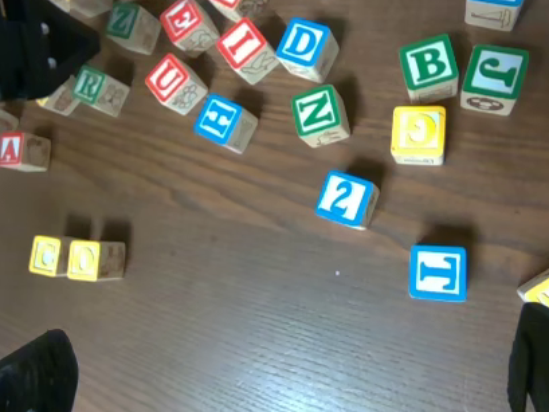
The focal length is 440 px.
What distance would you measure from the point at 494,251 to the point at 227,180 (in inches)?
7.50

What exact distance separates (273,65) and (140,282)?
201 millimetres

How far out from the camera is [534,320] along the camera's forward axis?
0.088 metres

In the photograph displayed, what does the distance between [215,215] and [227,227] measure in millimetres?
14

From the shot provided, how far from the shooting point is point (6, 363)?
7.9 centimetres

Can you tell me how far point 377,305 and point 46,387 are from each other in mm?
230

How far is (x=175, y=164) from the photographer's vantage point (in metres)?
0.354

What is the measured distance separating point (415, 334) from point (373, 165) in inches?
4.43

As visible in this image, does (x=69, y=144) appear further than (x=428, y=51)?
Yes

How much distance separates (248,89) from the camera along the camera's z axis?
1.104ft

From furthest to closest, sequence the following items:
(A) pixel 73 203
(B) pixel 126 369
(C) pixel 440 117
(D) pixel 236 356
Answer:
(A) pixel 73 203 > (B) pixel 126 369 > (D) pixel 236 356 > (C) pixel 440 117

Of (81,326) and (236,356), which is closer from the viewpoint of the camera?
(236,356)

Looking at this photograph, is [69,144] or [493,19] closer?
[493,19]

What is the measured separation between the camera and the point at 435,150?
0.253 metres

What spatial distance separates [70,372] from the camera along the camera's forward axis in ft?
0.317

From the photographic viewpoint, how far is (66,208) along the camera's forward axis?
0.391 meters

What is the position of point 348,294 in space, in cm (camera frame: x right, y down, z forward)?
(4.9, 5.9, 29.2)

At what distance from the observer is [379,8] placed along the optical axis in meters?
0.306

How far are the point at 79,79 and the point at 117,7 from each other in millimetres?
68

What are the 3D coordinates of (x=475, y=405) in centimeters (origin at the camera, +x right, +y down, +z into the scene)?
(11.9, 11.9, 25.8)

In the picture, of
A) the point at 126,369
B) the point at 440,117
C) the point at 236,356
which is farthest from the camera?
the point at 126,369

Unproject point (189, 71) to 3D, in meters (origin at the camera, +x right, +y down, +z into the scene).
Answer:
(-0.064, -0.102, 0.327)

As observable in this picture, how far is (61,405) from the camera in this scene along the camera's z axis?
0.091 meters
